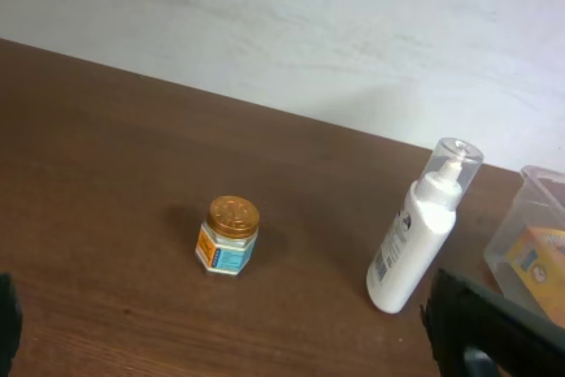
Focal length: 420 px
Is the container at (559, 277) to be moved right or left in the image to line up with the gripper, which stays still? Left
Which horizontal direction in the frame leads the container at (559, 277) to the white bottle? Left
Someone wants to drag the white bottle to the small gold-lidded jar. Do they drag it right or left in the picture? Left
